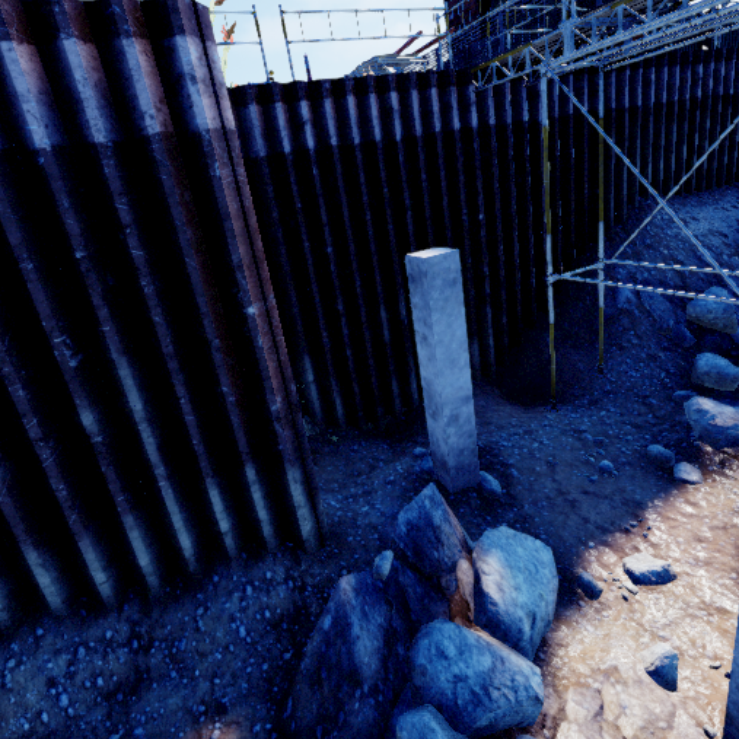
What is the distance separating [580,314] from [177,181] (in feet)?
36.3

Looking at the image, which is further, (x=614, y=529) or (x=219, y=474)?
(x=614, y=529)

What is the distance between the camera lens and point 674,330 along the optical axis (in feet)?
37.8

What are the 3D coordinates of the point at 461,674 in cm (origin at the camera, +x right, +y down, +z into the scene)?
(88, 289, 463)

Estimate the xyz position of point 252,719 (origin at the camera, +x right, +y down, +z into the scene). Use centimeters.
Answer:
(-129, 384, 541)

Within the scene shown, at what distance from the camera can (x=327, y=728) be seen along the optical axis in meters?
4.98

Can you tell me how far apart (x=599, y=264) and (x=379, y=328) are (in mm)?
5137

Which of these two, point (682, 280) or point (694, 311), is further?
point (682, 280)

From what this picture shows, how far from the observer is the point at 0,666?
17.5 feet

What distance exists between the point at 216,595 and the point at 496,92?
11.5 m

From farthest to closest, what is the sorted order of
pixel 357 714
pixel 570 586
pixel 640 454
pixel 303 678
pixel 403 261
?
pixel 403 261 → pixel 640 454 → pixel 570 586 → pixel 303 678 → pixel 357 714

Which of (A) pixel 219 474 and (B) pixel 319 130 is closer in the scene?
(A) pixel 219 474

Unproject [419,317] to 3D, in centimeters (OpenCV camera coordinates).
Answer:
(80, -87, 748)

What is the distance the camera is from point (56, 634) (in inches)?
222

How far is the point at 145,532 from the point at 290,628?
7.36 feet

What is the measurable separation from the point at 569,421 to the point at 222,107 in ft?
29.4

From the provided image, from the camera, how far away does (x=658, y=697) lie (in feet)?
15.8

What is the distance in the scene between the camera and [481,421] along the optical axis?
11.1m

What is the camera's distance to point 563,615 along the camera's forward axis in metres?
6.07

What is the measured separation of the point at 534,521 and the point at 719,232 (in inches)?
439

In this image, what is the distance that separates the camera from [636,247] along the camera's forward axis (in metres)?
12.9

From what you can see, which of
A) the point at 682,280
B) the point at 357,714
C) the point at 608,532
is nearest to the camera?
the point at 357,714

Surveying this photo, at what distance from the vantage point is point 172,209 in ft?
16.2
